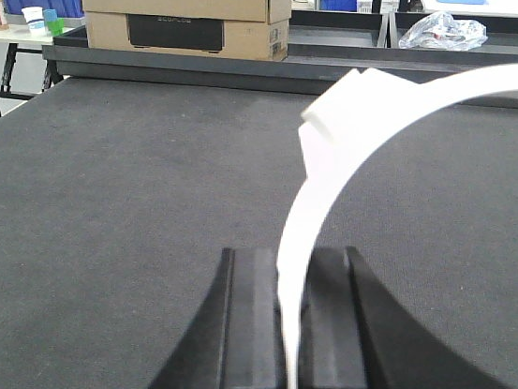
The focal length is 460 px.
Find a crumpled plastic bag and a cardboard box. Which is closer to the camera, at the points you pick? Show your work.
Crumpled plastic bag: at (443, 31), depth ≈ 181.8 cm
Cardboard box: at (186, 3), depth ≈ 110.5 cm
Comparison: 110.5 < 181.8
Answer: cardboard box
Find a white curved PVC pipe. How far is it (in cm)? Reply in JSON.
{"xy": [382, 111], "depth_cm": 11.4}
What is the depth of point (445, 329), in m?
0.51
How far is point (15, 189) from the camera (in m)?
0.75
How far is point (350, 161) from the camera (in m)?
0.11
